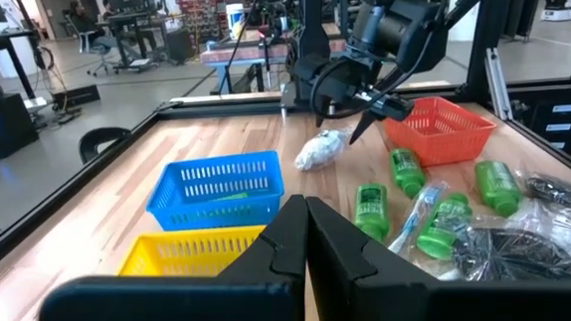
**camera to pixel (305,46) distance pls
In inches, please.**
The depth is 26.0 inches.

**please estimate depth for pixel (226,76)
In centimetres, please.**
Close to 187.0 centimetres.

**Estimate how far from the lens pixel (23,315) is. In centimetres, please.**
Its depth is about 30.8 centimetres.

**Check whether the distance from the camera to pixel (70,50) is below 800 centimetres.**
Yes

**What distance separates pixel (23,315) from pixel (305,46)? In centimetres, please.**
The distance is about 60.4 centimetres.

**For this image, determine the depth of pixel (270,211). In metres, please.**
0.368 metres from the camera.

